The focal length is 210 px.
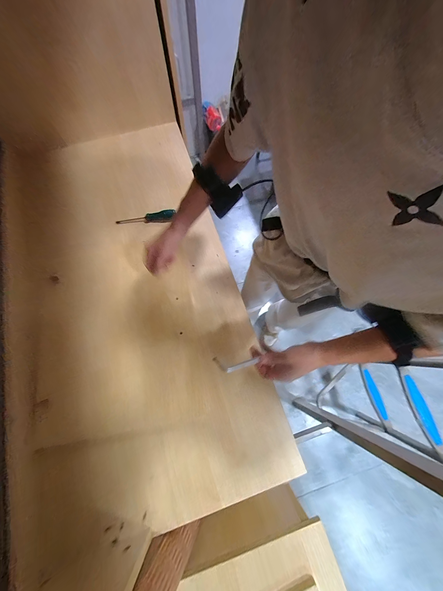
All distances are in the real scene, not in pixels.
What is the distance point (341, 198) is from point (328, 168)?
0.03m

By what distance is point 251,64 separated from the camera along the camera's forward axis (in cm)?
21.7

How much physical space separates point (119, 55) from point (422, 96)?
850 mm

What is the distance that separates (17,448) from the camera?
480 mm

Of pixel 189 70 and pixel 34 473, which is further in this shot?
pixel 189 70

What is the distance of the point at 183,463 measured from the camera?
482 mm

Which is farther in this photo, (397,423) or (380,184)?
(397,423)

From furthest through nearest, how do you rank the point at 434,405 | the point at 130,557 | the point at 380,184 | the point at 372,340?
1. the point at 434,405
2. the point at 130,557
3. the point at 372,340
4. the point at 380,184

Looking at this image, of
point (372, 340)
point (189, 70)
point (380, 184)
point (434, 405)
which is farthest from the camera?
point (434, 405)

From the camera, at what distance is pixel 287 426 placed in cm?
50.8

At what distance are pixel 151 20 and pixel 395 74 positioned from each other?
88.6 centimetres

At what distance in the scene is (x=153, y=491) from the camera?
47.1cm

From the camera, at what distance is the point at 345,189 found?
0.20 metres

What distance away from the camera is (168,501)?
1.522ft

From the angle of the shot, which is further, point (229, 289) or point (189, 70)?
point (189, 70)

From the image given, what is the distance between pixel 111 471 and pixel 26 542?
17.9cm

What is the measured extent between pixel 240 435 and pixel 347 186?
52.9 centimetres

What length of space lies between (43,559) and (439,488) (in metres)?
0.78

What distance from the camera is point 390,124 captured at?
143 mm

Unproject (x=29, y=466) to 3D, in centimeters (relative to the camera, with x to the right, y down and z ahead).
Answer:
(-43.0, 38.4, 46.9)

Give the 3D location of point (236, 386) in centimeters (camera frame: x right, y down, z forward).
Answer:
(3.8, 22.8, 52.2)

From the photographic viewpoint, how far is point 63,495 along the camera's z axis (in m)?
0.46

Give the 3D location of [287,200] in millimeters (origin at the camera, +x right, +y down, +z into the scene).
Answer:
(98, -142, 312)
